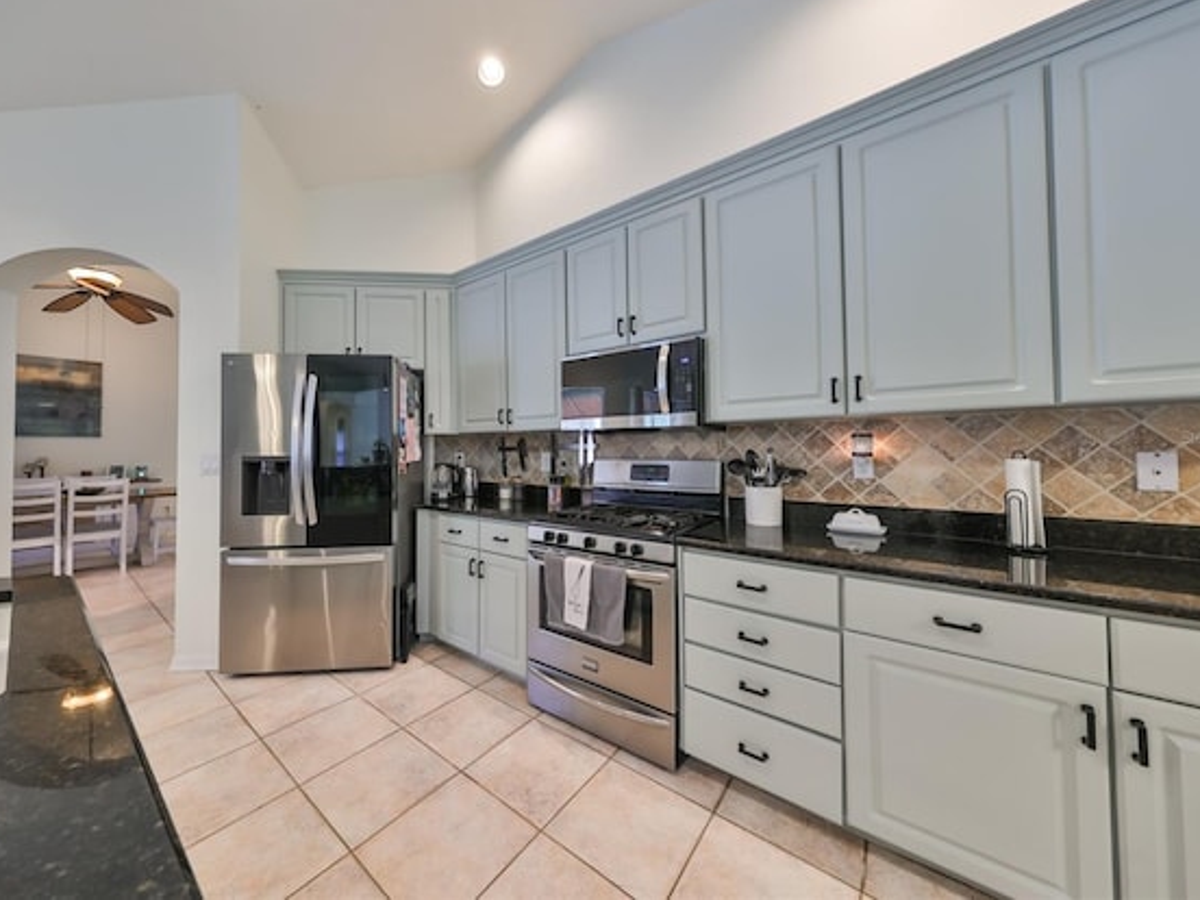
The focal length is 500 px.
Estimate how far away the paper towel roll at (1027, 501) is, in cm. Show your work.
Edge pixels: (1021, 453), (1026, 551)
True size ~ 30.9 cm
Size in pixels = sqrt((1026 - 1021)**2 + (551 - 453)**2) = 98 px
Depth = focal length * true size / size in pixels = 500 * 30.9 / 98 = 157.7 cm
